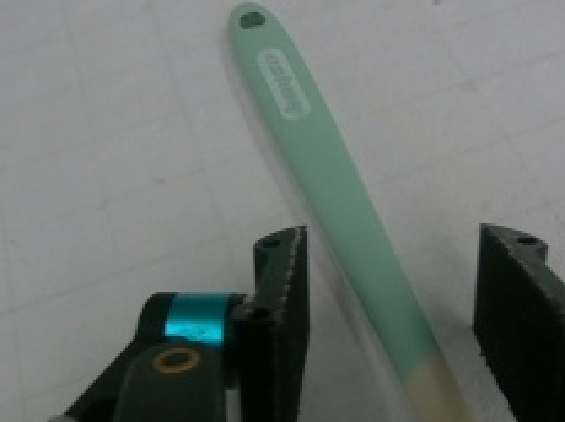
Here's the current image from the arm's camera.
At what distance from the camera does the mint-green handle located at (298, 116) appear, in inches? 5.1 in
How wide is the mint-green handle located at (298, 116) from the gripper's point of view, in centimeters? 1.3 cm
